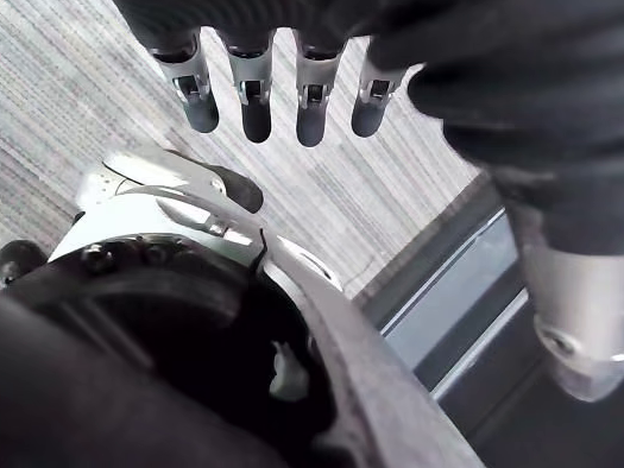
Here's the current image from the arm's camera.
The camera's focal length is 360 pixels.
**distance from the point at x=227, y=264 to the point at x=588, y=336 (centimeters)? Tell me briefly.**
The real-world distance between the point at x=227, y=264 and the point at x=588, y=336 is approximately 13.5 centimeters.

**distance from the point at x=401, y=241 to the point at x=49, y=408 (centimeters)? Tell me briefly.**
The real-world distance between the point at x=401, y=241 and the point at x=49, y=408 is approximately 71.1 centimeters.

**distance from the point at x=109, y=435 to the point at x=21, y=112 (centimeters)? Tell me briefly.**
The real-world distance between the point at x=109, y=435 and the point at x=21, y=112 is approximately 57.3 centimeters.

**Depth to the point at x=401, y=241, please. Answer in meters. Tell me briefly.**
The point at x=401, y=241 appears at a camera distance of 0.743 meters.

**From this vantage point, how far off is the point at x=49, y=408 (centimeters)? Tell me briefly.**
In camera coordinates, the point at x=49, y=408 has a depth of 7.2 centimeters.

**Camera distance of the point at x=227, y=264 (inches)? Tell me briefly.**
The point at x=227, y=264 is at a depth of 6.7 inches.

